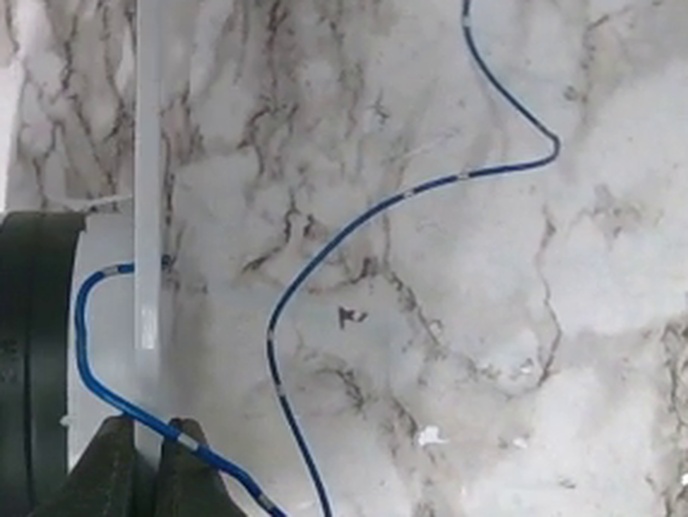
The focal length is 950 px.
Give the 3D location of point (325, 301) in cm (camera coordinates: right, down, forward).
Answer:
(-0.7, 1.4, 30.7)

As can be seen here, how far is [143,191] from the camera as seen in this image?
0.13 m

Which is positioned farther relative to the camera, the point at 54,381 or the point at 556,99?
the point at 556,99

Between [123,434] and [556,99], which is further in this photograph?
[556,99]

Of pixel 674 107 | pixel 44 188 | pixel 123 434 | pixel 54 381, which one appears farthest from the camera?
pixel 44 188

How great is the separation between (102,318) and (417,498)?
0.16 m

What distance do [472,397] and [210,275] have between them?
9.3 cm

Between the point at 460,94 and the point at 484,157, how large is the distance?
0.065 ft

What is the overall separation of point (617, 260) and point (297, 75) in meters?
0.11

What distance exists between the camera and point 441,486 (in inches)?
12.16

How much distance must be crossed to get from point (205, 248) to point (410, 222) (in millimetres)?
67

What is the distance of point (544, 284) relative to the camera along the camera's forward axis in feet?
0.97

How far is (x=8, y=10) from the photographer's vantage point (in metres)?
0.31

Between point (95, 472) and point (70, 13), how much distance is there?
231mm

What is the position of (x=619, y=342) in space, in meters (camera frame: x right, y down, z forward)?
(0.081, 0.026, 0.295)

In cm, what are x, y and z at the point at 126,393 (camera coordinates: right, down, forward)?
(-4.2, 2.6, 17.5)

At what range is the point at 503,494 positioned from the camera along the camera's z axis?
30.6cm

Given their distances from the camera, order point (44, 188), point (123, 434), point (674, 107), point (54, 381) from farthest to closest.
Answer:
point (44, 188) → point (674, 107) → point (54, 381) → point (123, 434)

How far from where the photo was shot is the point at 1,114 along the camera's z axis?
31.7 centimetres

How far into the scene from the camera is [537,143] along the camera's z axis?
0.29 meters

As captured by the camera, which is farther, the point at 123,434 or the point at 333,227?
the point at 333,227

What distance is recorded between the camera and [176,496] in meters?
0.10

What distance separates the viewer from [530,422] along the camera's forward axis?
302mm
